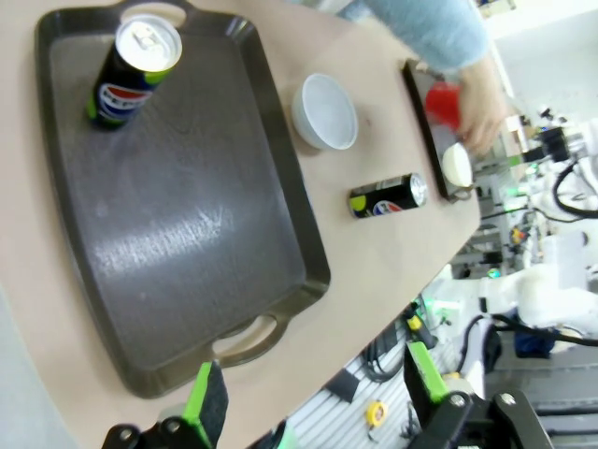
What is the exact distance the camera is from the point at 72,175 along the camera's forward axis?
251 mm

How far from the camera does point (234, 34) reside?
0.395 metres

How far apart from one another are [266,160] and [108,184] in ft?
0.652

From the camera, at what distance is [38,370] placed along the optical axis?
206 millimetres

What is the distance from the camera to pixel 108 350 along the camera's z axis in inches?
9.37

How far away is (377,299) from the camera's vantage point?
54.9 cm

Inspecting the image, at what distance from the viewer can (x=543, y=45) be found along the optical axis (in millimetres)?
2664

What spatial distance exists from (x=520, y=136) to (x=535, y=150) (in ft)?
6.366

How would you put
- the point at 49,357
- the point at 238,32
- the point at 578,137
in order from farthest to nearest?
the point at 578,137, the point at 238,32, the point at 49,357

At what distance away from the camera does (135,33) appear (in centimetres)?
19.1

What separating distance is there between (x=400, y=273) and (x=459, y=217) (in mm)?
412

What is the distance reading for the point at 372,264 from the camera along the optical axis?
551 millimetres

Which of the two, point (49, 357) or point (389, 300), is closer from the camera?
point (49, 357)

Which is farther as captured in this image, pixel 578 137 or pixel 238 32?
pixel 578 137

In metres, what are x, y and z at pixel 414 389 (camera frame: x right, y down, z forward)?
(0.041, 0.057, 0.107)

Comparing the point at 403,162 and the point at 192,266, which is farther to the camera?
the point at 403,162

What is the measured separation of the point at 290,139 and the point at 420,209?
0.407 metres

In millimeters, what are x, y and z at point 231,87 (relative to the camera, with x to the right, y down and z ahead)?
(-83, -175, 389)

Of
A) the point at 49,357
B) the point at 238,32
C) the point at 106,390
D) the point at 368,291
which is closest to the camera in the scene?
the point at 49,357

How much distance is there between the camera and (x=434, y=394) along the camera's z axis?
8.8 cm

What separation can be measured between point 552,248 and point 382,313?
6.635ft

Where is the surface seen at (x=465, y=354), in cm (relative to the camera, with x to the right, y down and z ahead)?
(61.9, 46.0, 109.5)

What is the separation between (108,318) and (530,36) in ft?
14.032
